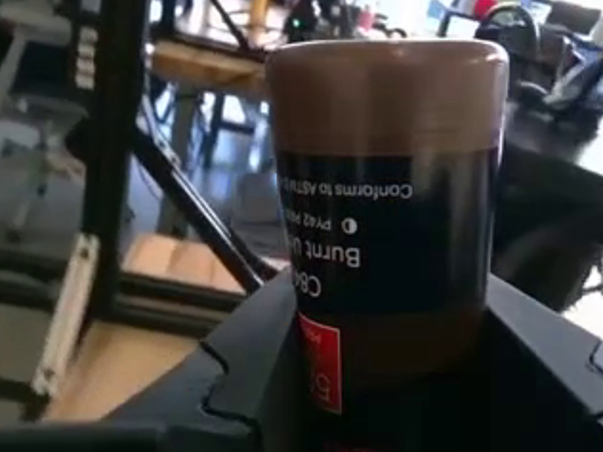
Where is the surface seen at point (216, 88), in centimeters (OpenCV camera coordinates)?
(-21.6, -35.4, 159.0)

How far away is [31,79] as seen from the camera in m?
1.897

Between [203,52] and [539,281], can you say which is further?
[203,52]

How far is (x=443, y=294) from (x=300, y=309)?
2.0 cm

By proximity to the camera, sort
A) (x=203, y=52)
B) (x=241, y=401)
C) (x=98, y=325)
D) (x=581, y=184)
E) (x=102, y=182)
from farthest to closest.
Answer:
(x=203, y=52) → (x=98, y=325) → (x=102, y=182) → (x=581, y=184) → (x=241, y=401)

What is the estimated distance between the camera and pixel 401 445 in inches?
3.44

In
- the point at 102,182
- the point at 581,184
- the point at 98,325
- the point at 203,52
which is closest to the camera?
the point at 581,184

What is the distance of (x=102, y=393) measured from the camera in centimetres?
61.1

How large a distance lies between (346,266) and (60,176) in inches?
91.33

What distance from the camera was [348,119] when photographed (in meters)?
0.075

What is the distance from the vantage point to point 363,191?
78 mm

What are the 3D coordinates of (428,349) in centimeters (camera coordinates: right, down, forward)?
(1.7, 1.7, 8.4)

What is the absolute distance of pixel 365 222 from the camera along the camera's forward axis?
0.079 metres

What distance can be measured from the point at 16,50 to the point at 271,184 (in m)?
1.186

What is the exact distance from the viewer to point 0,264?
0.719 metres

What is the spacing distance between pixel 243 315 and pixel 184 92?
161.3 centimetres

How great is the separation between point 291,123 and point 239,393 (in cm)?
3.4

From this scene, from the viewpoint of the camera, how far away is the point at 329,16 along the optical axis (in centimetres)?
171.8

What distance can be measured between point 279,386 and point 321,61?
0.039m

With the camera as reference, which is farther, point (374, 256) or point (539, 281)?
point (539, 281)

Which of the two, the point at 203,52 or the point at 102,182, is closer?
the point at 102,182

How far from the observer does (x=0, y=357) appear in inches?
27.10

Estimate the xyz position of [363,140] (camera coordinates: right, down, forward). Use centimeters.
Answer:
(0.8, -1.1, 7.6)
